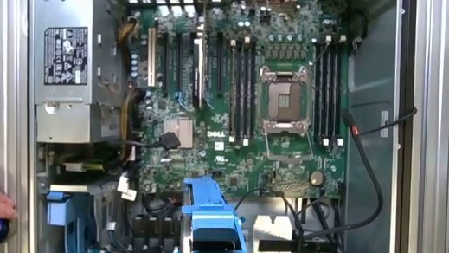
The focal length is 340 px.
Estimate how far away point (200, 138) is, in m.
0.519
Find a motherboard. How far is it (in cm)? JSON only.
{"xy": [246, 80], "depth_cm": 50.7}
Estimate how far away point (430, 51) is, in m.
0.508
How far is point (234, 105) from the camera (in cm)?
51.0
